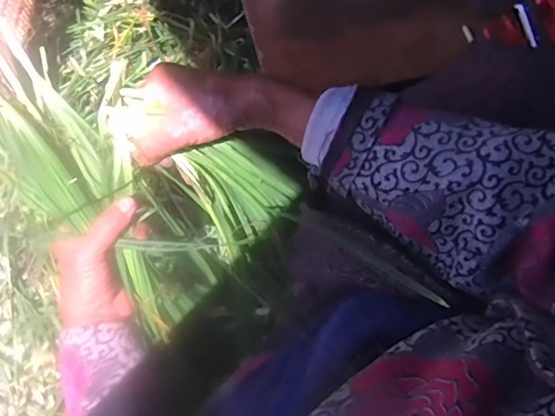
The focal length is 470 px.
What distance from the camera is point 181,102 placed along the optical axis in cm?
35.4

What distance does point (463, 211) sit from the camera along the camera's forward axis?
1.084 feet

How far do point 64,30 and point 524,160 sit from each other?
2.811 ft

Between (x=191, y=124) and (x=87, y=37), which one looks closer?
(x=191, y=124)

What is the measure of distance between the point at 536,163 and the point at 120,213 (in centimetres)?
31.2

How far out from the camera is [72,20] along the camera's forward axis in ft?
2.853

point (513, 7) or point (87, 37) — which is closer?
point (513, 7)

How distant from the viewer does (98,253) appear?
392mm

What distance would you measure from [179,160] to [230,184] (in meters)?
0.052

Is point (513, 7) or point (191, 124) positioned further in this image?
point (513, 7)

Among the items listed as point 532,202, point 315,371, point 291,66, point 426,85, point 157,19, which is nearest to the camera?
point 532,202

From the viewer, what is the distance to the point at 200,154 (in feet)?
1.329

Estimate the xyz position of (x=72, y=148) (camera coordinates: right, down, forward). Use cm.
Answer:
(-17.8, -5.2, 39.5)

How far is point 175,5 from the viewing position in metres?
0.881

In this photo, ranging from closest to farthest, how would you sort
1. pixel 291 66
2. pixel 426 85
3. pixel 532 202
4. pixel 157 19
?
pixel 532 202 < pixel 426 85 < pixel 291 66 < pixel 157 19

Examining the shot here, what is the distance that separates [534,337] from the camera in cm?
24.8

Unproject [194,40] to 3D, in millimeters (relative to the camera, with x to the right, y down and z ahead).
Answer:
(-139, -278, 745)

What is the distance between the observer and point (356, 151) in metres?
0.343

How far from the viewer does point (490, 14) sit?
0.646m

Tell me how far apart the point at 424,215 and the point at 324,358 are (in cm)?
12.5

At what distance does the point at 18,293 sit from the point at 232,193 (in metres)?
0.558

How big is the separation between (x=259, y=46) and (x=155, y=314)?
1.234ft

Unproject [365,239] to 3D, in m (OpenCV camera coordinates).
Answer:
(0.066, 0.022, 0.371)
